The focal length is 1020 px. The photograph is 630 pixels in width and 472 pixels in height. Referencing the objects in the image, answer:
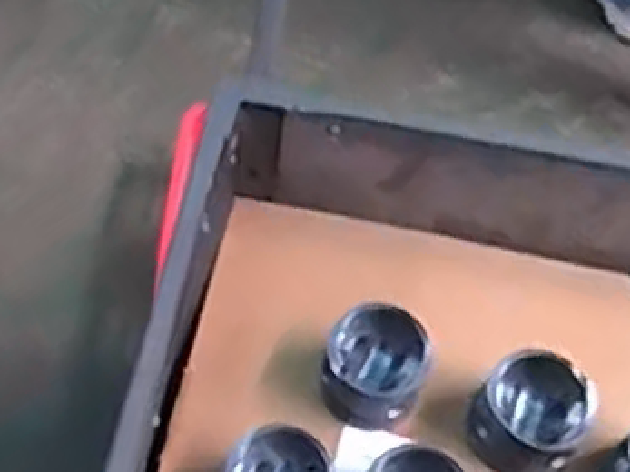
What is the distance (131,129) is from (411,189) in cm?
85.1

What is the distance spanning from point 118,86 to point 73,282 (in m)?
0.400

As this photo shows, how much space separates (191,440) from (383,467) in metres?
0.171

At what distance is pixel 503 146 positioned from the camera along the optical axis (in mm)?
886

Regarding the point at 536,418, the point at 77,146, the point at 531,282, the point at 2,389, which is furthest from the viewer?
the point at 77,146

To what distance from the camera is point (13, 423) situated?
53.16 inches

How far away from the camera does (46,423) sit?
1350 millimetres

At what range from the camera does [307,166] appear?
995 mm

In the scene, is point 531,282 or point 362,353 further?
point 531,282

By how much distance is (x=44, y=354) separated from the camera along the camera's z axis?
137.4cm

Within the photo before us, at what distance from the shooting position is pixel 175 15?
177.9 cm

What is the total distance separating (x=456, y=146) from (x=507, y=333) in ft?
0.590

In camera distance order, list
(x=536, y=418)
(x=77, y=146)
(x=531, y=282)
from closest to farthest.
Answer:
(x=536, y=418) → (x=531, y=282) → (x=77, y=146)

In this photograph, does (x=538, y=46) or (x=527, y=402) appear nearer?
(x=527, y=402)

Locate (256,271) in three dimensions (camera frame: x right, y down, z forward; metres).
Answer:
(-0.056, 0.034, 0.983)

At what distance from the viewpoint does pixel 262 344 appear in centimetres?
95.1

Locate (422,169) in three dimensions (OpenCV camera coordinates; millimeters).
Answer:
(93, -59, 929)

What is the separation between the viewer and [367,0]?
1991 millimetres

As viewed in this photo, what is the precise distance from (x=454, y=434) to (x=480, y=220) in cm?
19.8

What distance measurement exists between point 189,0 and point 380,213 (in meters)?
0.941

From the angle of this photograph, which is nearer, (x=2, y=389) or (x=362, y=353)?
(x=362, y=353)

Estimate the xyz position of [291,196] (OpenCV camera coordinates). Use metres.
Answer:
(-0.024, -0.039, 1.014)

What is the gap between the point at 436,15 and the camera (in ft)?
6.683
